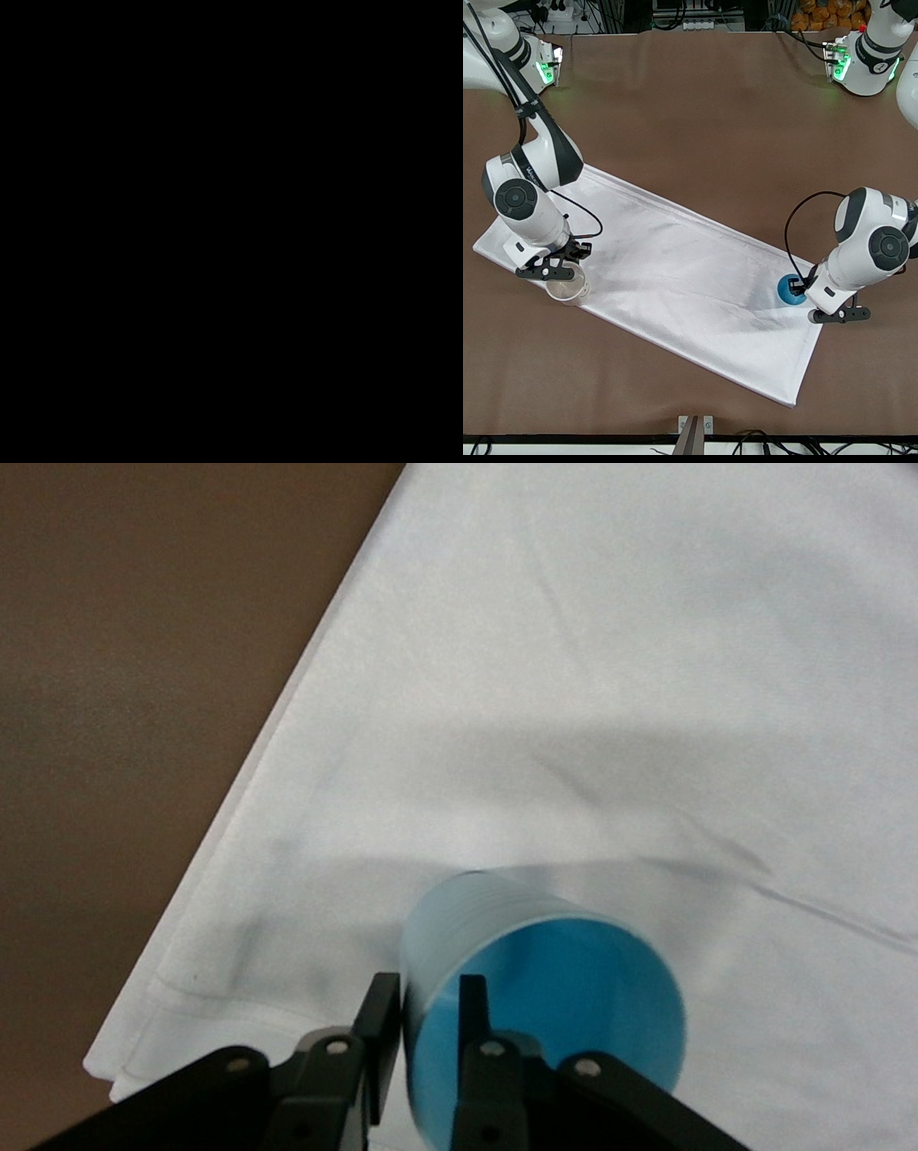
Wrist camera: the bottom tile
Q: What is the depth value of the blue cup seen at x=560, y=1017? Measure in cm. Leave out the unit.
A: 19.4
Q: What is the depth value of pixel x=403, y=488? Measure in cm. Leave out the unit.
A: 19.5
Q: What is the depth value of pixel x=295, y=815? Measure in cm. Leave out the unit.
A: 20.5
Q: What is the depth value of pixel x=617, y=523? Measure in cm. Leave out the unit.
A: 20.9
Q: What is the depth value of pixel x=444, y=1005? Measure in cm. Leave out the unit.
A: 21.4
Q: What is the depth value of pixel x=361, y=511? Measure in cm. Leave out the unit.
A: 19.7
